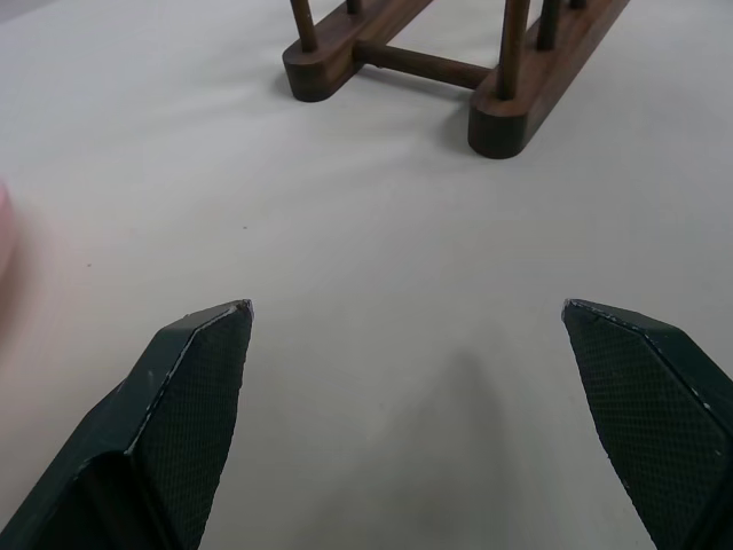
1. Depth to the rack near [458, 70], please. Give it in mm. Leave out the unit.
189
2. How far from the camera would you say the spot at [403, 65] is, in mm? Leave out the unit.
201
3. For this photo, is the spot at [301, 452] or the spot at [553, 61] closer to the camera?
spot at [301, 452]
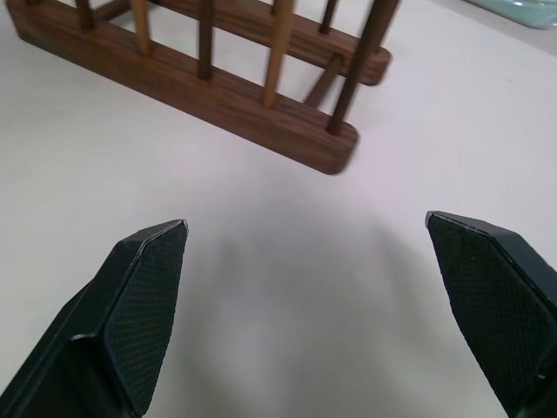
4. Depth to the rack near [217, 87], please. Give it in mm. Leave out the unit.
170
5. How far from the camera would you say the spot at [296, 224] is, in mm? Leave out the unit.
147
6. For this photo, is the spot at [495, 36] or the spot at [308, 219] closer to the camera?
spot at [308, 219]
